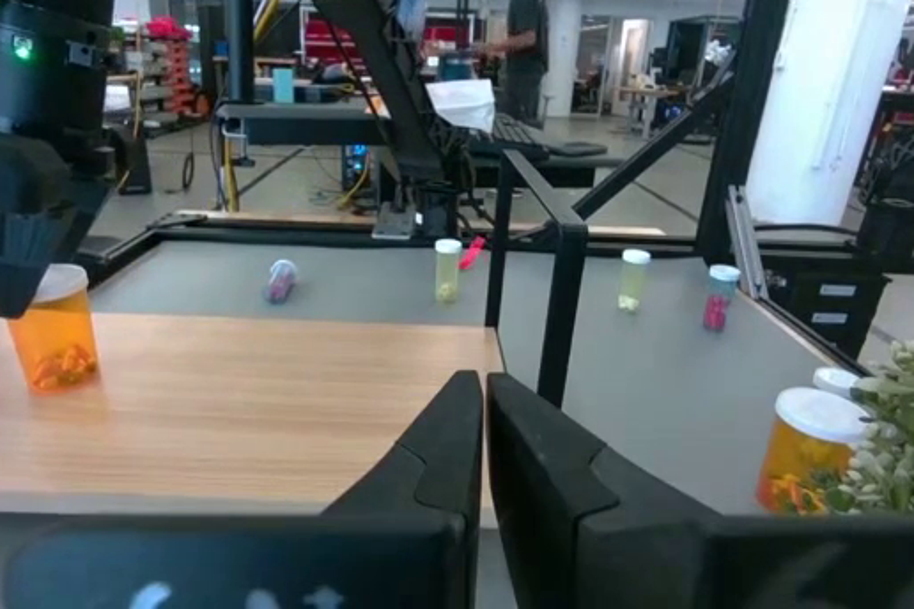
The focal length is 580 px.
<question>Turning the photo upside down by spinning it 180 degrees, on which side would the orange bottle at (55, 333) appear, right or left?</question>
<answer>Right.</answer>
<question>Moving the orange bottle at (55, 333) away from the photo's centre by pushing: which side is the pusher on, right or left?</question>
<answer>Right.</answer>
